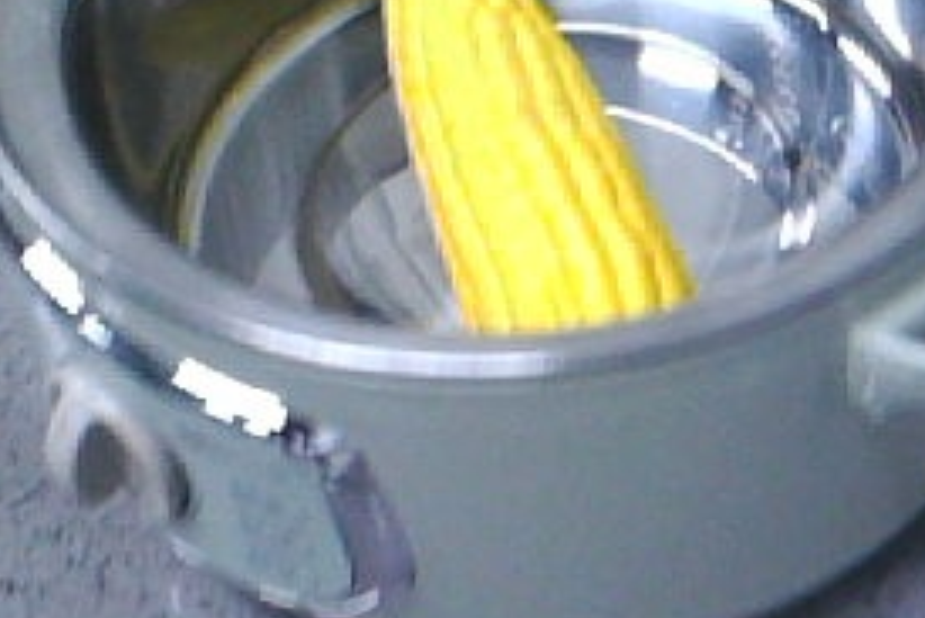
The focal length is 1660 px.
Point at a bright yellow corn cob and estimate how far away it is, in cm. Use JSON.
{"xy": [558, 244], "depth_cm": 35.8}
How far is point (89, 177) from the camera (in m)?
0.327
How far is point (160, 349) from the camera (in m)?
0.315
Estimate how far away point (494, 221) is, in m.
0.366
